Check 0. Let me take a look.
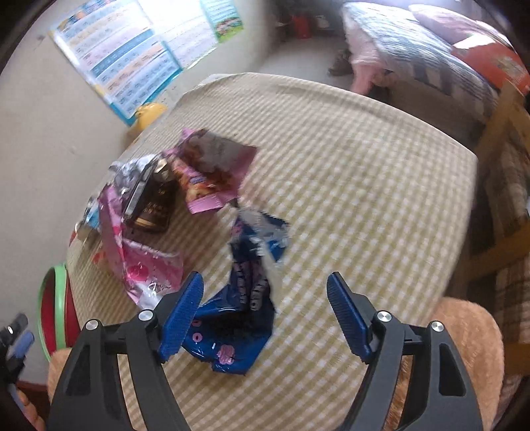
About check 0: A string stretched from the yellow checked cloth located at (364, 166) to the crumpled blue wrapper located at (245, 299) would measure 0.16 m.
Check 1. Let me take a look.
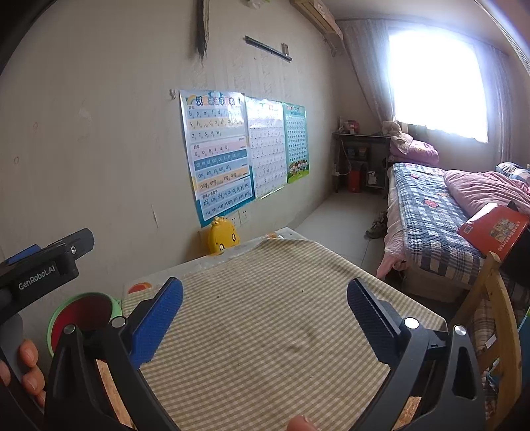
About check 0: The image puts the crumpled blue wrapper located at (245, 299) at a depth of 0.12 m.
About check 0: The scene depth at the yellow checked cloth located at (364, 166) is 0.17 m.
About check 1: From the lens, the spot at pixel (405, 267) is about 0.43 m away.
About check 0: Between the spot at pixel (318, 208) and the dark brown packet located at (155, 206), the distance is 0.17 m.
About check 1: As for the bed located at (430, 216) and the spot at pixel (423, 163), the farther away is the spot at pixel (423, 163).
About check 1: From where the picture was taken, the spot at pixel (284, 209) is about 1.43 m away.
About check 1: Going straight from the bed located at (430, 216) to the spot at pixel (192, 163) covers 0.92 m.
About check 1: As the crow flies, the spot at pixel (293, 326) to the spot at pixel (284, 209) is 1.15 m.
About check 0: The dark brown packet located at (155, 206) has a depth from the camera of 0.20 m.
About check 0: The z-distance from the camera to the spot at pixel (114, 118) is 0.48 m.
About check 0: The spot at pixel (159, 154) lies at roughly 0.20 m from the camera.
